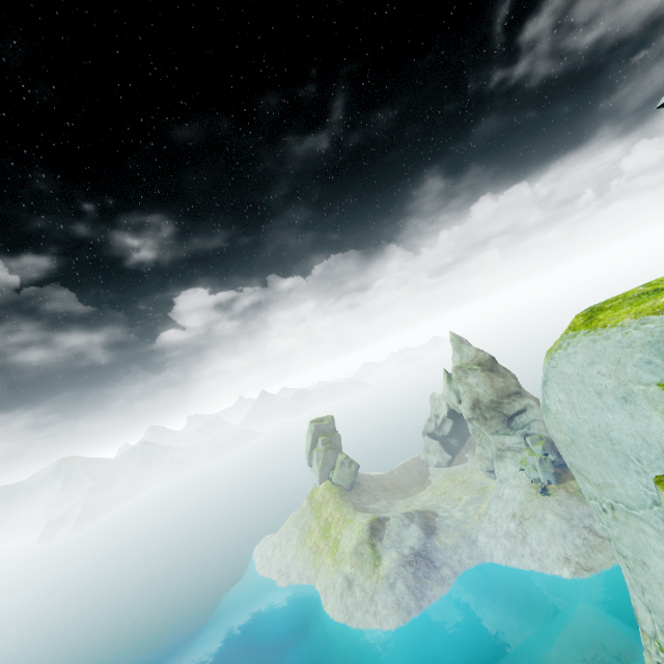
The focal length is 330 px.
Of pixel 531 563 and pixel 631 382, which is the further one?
pixel 531 563

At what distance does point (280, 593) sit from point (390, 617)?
27.7 metres

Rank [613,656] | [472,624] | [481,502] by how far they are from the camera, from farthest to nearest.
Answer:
[481,502]
[472,624]
[613,656]

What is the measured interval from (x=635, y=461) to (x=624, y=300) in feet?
4.24

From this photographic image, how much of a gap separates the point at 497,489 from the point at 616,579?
1990 centimetres

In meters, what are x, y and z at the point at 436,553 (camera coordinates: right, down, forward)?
(17.17, 36.47, 54.66)

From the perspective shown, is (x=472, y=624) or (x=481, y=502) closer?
(x=472, y=624)

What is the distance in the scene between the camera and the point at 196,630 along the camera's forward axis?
72.0m

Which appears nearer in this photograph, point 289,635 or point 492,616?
point 492,616

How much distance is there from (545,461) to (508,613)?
72.9ft

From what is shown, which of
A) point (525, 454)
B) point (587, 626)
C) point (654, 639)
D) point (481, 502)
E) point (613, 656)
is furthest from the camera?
point (481, 502)

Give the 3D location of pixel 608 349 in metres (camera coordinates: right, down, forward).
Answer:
(2.13, 0.13, 2.56)

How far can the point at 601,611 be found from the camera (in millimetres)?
39562

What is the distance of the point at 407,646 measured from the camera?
44250mm

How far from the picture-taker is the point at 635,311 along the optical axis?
2.43m

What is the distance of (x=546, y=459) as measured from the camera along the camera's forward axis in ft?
178

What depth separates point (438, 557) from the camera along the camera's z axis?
2124 inches

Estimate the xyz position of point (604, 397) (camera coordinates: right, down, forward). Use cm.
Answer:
(222, 54, 271)

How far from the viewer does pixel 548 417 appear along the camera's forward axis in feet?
11.4

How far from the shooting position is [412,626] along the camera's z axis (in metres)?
46.2

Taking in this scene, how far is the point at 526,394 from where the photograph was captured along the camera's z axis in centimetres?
6569

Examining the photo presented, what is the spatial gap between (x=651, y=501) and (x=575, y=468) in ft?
2.50

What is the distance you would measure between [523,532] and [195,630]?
7163 cm
